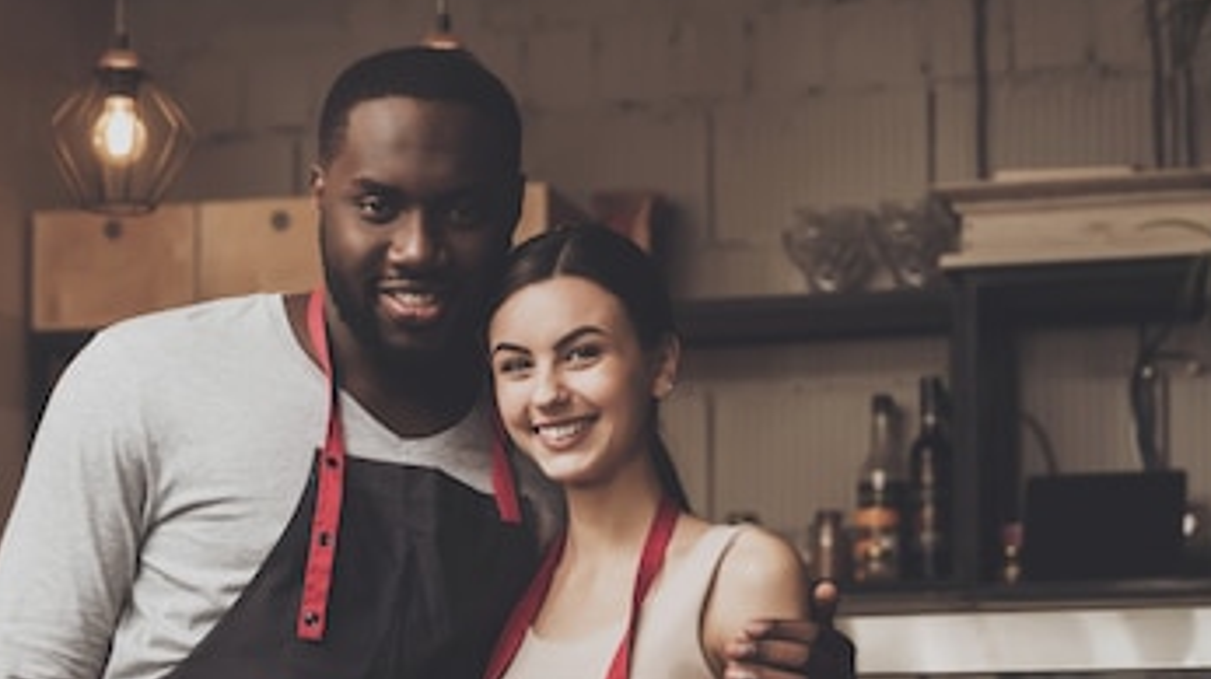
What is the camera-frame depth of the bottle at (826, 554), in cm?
512.1
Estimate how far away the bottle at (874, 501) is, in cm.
509.8
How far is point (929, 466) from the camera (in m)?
5.15
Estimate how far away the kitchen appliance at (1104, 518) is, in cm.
486.7
